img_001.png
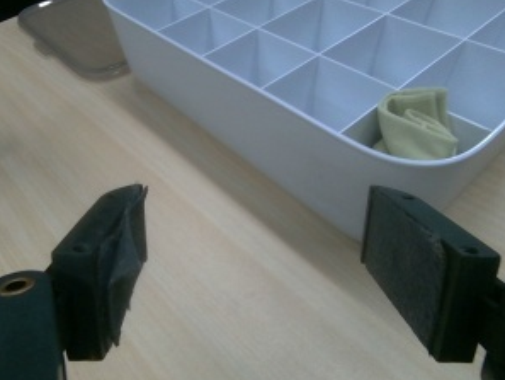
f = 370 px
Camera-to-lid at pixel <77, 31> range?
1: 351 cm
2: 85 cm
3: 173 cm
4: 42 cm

4

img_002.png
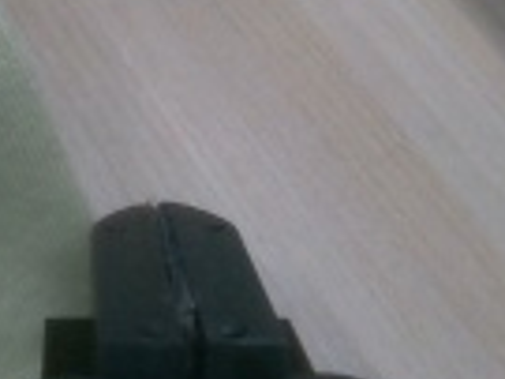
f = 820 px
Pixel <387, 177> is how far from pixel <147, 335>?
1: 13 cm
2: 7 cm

2

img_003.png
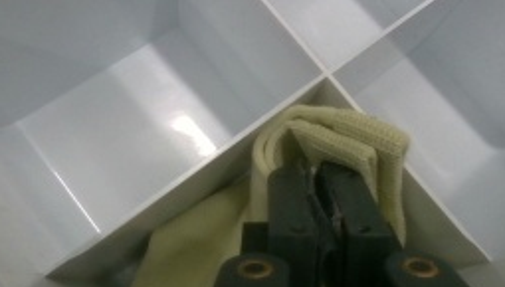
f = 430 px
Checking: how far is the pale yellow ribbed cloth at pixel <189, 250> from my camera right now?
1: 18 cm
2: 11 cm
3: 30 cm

2

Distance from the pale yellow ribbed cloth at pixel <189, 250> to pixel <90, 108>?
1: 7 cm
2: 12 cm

1

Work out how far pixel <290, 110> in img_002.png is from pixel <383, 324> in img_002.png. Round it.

4 cm.

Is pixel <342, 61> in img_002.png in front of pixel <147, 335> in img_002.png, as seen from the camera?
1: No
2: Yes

1

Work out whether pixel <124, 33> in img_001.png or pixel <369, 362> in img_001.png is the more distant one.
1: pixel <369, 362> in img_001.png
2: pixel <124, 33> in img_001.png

2

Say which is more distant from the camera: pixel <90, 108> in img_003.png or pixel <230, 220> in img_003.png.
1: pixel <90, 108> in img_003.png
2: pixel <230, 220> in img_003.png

1

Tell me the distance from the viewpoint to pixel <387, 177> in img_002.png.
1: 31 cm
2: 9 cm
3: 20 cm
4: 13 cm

4

